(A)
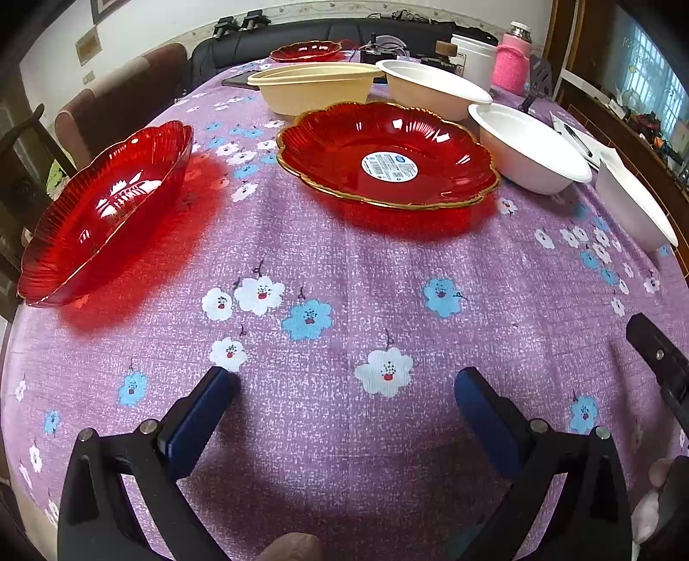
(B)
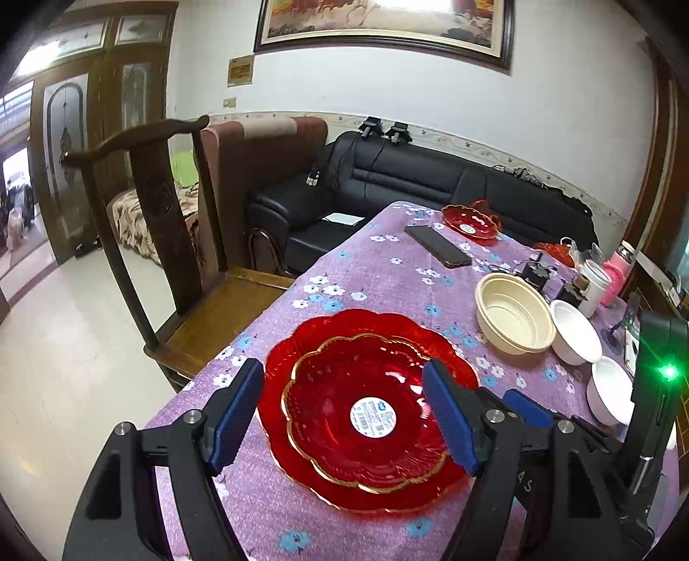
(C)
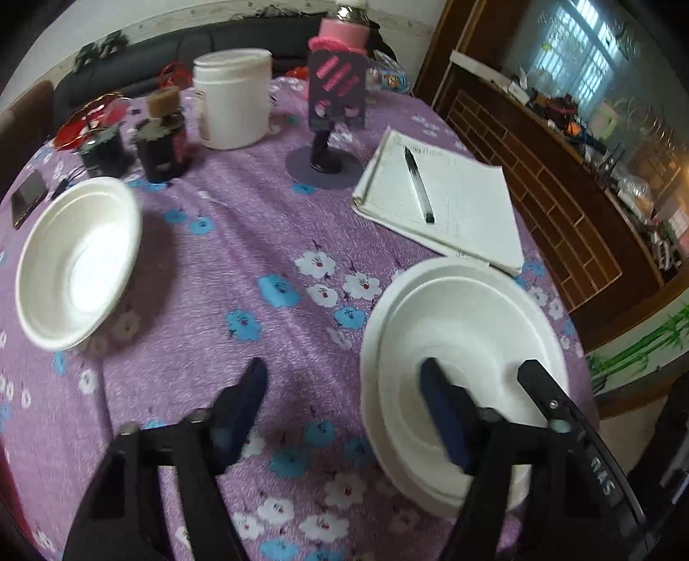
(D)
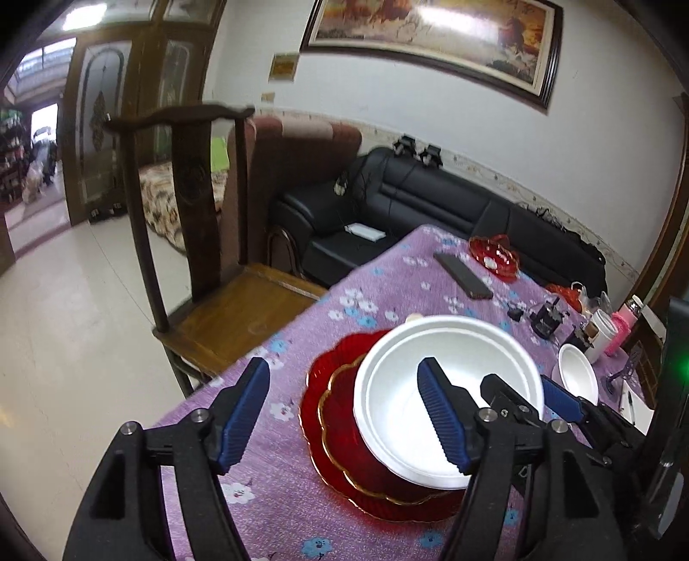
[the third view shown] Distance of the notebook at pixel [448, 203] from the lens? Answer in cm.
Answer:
24.8 cm.
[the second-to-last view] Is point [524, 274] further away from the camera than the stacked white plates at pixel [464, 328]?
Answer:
Yep.
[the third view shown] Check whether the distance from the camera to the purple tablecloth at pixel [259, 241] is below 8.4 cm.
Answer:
Nope.
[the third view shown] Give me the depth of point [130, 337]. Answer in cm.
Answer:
13.6 cm.
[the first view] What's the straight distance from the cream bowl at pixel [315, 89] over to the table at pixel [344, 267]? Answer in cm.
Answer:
17.1 cm.
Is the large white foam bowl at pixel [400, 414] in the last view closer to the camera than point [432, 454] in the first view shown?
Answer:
Nope.
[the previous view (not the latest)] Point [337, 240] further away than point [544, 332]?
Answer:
Yep.
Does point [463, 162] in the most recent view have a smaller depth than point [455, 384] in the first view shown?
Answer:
Nope.
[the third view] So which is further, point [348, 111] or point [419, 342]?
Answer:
Point [348, 111].
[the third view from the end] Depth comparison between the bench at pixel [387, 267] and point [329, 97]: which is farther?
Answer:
Point [329, 97].
